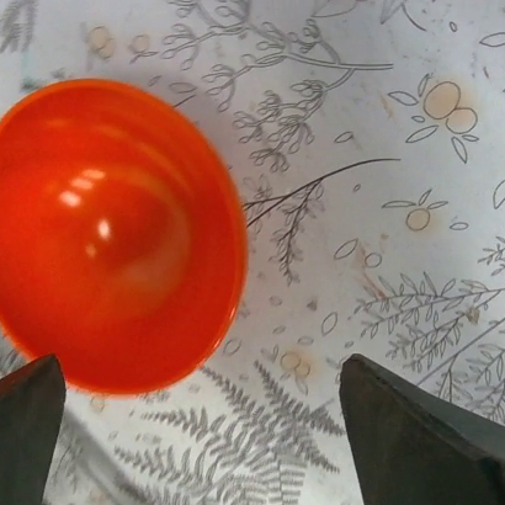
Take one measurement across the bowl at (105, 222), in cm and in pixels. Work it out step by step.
Real span ≈ 11.3 cm
Edge pixels: (68, 81), (145, 391)
Span in the image = √((145 − 68)² + (391 − 81)²) = 319 px
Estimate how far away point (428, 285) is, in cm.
20.4
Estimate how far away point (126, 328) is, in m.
0.219
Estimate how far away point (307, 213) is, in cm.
21.4
